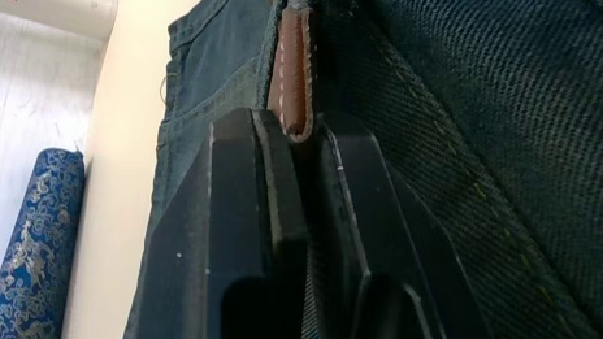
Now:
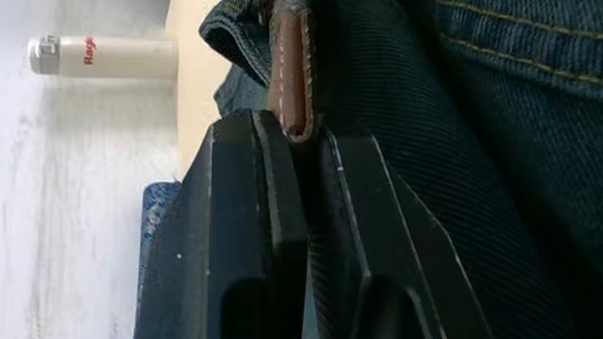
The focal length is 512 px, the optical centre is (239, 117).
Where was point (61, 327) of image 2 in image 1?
out of view
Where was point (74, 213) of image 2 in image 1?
out of view
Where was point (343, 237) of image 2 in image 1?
on the gripper
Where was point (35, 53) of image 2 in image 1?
out of view
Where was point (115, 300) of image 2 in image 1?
out of view
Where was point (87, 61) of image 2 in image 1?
out of view
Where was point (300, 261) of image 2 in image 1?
on the gripper
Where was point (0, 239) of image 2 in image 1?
out of view
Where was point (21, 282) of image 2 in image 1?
out of view
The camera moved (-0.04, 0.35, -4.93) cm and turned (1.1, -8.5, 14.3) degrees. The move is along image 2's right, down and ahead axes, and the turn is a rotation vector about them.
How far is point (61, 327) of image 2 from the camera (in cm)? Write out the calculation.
Same point in image 1: out of view, so can't triangulate
Estimated depth ≈ 60.6 cm
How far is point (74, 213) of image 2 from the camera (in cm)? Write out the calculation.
Same point in image 1: out of view, so can't triangulate
Estimated depth ≈ 68.7 cm
